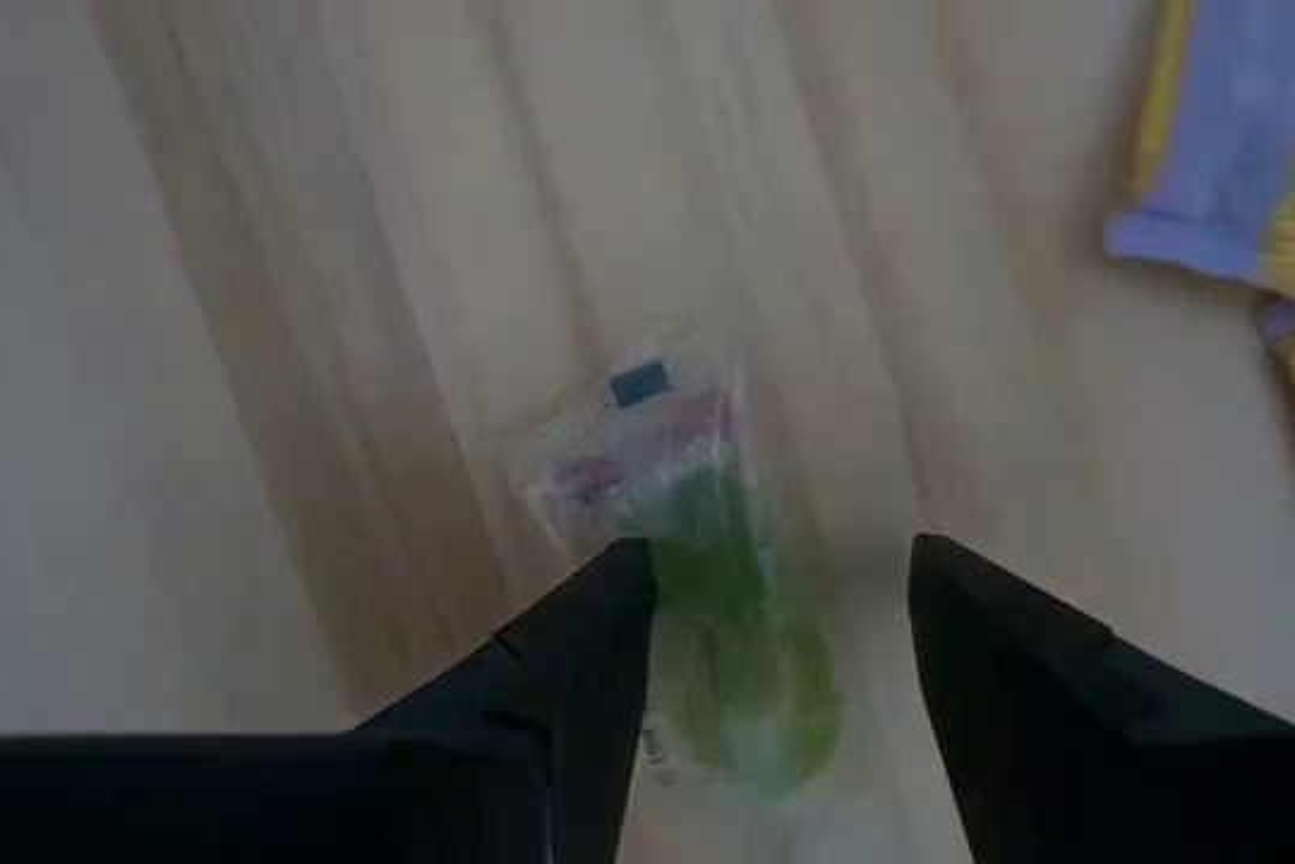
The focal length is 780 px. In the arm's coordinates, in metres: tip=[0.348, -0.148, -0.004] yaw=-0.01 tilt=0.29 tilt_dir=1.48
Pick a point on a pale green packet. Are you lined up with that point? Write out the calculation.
Pale green packet: at (682, 553)
Spot straight below the gripper: (763, 563)
Offset right in the image ≈ -0.012 m
Offset up in the image ≈ 0.002 m
Image right, in the arm's axes = (cos(yaw), sin(yaw)) = (cos(-0.01), sin(-0.01)) = (1.000, -0.010)
Image up, in the arm's axes = (-sin(yaw), cos(yaw)) = (0.010, 1.000)
Move = offset right * image right + offset up * image up = -0.012 * (1.000, -0.010) + 0.002 * (0.010, 1.000) = (-0.012, 0.002) m
New position = tip + move = (0.348, -0.148) + (-0.012, 0.002) = (0.336, -0.146) m
Distance to move = sqrt((-0.012)^2 + 0.002^2) = 0.012 m
Lined up (within 0.02 m)? 0.012 < 0.02, so yes
